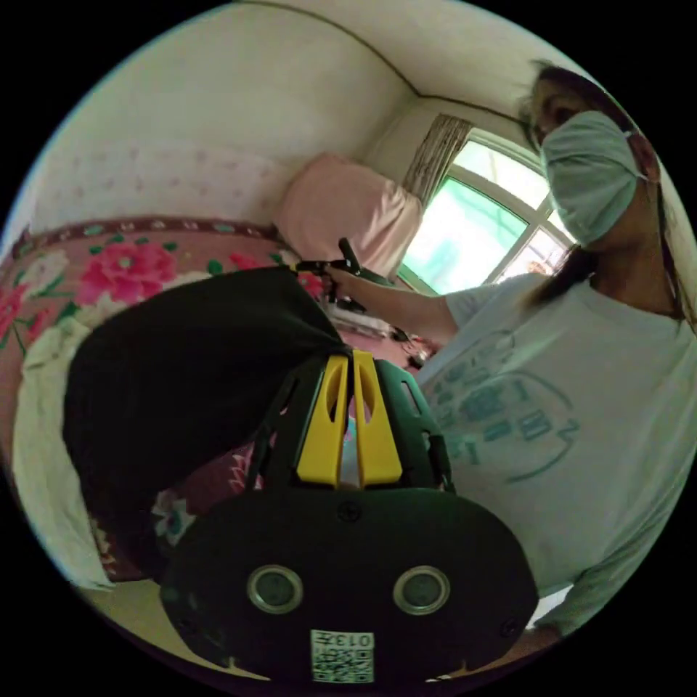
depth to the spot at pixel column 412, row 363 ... 4 ft
